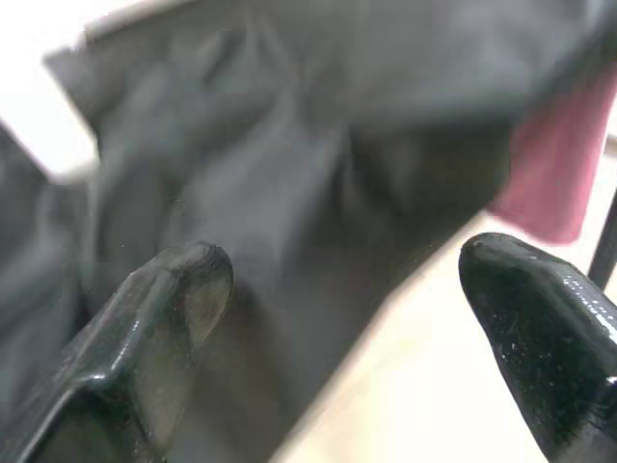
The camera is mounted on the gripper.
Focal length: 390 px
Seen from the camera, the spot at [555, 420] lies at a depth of six centimetres.
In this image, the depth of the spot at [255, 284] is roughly twelve centimetres.
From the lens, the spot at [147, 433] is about six centimetres away.
